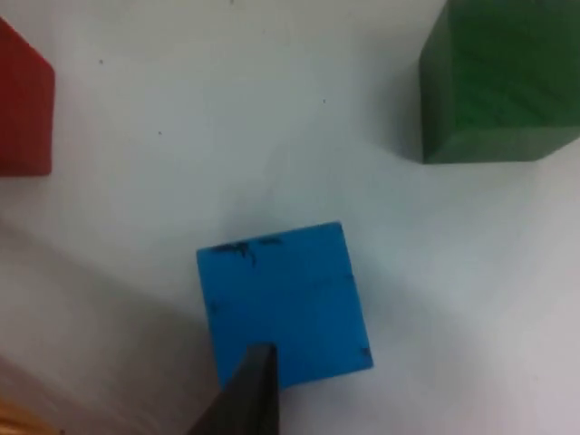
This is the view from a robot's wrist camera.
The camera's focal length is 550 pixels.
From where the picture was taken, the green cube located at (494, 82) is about 18.5 centimetres away.
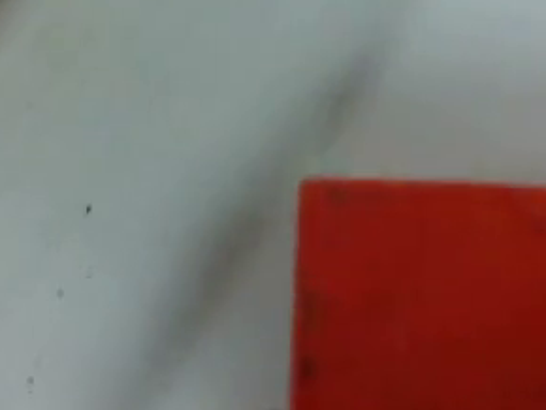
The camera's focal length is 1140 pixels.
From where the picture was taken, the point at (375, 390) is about 10.5 centimetres away.
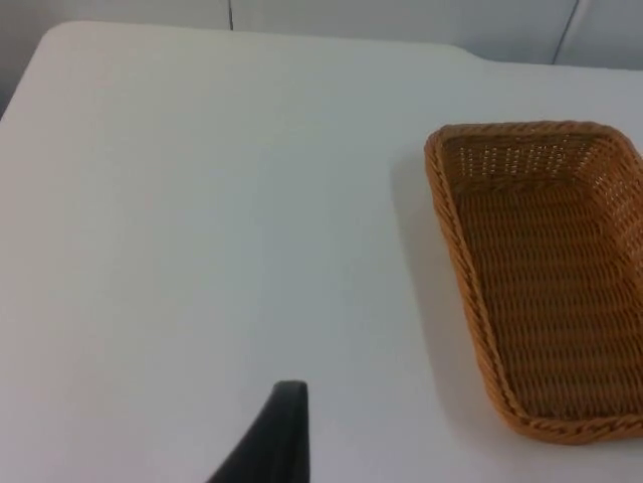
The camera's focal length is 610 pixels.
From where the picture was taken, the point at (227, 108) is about 65.4 centimetres away.
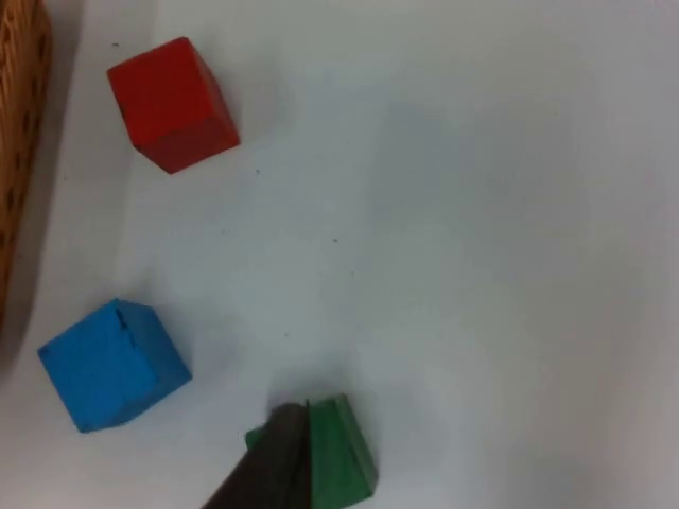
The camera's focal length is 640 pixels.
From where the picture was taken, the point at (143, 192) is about 39.3 centimetres away.
